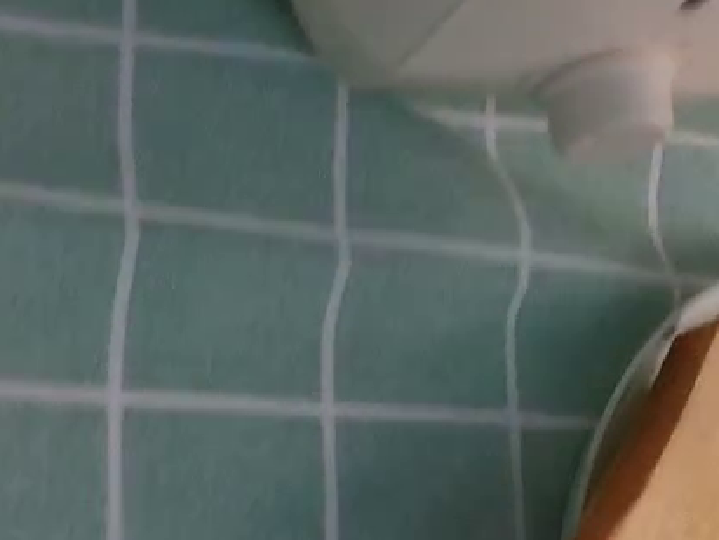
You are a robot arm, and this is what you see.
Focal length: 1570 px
Q: What's the distance to the surface at (354, 89) from the camera position?
A: 15.1 inches
Q: Give me the range from the camera to the surface at (39, 16).
A: 13.9 inches
Q: Along the viewing direction, how far away is the surface at (620, 392)?
A: 15.0 inches
Q: For this image, determine the depth of the surface at (441, 91).
A: 14.5 inches
